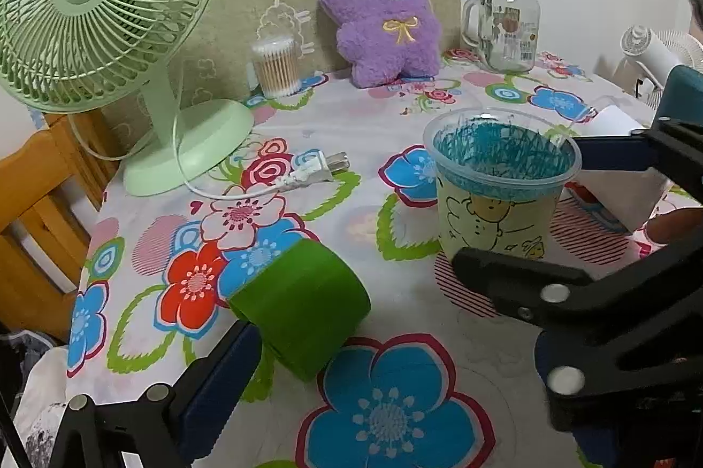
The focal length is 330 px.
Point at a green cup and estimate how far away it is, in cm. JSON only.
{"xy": [302, 306], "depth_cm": 12.6}
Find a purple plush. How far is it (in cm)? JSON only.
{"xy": [382, 12], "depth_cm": 31.8}
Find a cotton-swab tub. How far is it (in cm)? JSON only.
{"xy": [275, 65], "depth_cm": 35.1}
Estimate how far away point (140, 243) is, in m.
0.214
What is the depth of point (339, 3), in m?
0.317
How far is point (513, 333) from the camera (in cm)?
15.5
